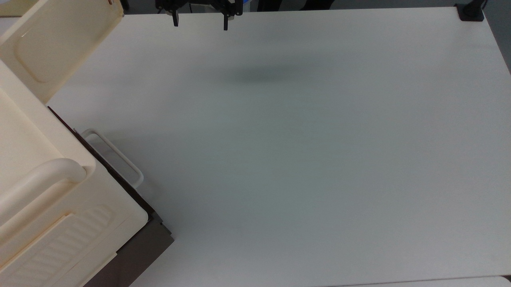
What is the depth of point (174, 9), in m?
0.63
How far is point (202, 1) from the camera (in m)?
0.61
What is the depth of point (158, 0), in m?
0.61
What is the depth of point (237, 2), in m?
0.61
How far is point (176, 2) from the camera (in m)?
0.61
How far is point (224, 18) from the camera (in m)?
0.65
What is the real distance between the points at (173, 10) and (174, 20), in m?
0.03
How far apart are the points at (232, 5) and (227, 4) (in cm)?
1.1
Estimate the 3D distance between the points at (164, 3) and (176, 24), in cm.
5.0
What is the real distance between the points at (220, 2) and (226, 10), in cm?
1.9
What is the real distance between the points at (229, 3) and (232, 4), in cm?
0.8
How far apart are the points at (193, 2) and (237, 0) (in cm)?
7.8
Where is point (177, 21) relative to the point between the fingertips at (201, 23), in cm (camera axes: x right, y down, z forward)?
-4.2, 0.2, -1.9
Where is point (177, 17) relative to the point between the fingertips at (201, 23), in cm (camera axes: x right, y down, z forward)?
-4.0, -0.5, -2.1
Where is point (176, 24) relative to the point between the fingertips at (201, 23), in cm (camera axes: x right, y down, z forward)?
-4.4, 0.5, -1.4
